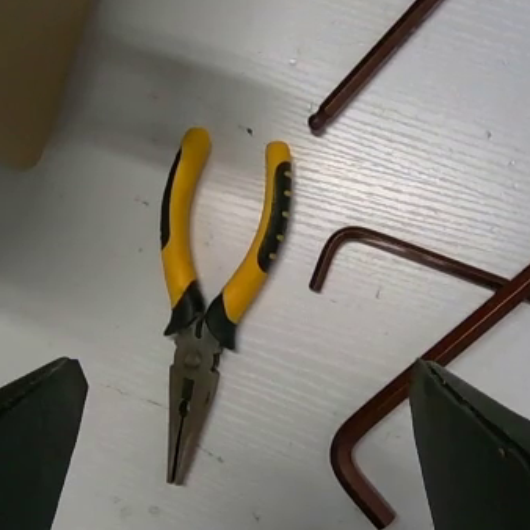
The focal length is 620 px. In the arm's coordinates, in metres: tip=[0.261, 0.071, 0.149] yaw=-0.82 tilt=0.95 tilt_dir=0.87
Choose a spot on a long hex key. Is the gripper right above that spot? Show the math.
Long hex key: at (405, 29)
Where the gripper would land: (310, 358)
Error right in the image ≈ 0.044 m
Error up in the image ≈ 0.149 m
Image right, in the arm's axes = (cos(yaw), sin(yaw)) = (cos(-0.82), sin(-0.82)) = (0.682, -0.731)
Image up, in the arm's axes = (-sin(yaw), cos(yaw)) = (0.731, 0.682)
Move = error right * image right + error up * image up = 0.044 * (0.682, -0.731) + 0.149 * (0.731, 0.682) = (0.139, 0.069) m
New position = tip + move = (0.261, 0.071) + (0.139, 0.069) = (0.400, 0.140) m
Distance to move = sqrt(0.139^2 + 0.069^2) = 0.155 m
Lined up (within 0.02 m)? 0.155 >= 0.02, so no
